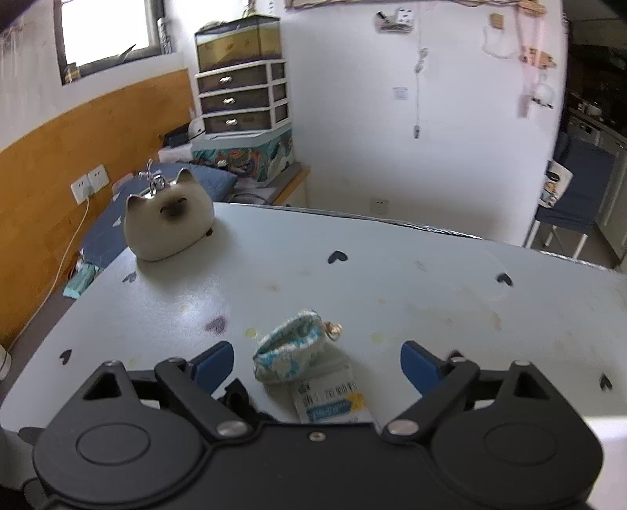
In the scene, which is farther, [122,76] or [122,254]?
[122,76]

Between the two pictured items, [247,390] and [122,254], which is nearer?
[247,390]

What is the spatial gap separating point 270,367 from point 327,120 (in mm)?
1157

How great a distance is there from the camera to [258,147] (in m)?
0.99

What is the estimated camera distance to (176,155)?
1073 mm

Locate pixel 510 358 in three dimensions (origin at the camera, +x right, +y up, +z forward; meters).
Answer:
(0.221, -0.100, 0.277)

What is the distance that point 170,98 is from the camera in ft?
3.52

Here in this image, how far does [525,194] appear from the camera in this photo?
3.346 feet

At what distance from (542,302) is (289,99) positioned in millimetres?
1188

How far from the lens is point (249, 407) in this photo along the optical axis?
0.24m

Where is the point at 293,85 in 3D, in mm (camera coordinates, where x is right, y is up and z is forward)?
(-113, 799, 1062)

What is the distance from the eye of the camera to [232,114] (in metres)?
0.99

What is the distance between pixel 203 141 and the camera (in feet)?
3.39

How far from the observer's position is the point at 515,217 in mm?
1110

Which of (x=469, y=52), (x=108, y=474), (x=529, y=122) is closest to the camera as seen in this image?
(x=108, y=474)

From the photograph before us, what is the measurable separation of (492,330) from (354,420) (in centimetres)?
20.4

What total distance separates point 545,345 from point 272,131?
108.1 cm

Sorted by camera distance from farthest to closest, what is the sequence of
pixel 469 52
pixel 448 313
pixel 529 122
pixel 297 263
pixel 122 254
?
pixel 529 122 > pixel 469 52 > pixel 122 254 > pixel 297 263 > pixel 448 313

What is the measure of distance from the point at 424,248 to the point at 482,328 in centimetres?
16.4

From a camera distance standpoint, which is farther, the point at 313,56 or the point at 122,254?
the point at 313,56

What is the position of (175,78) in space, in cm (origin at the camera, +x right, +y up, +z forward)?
(-69.9, 94.0, 105.2)

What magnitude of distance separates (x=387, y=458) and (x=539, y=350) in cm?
35.1

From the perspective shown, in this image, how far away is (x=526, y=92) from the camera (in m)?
0.74
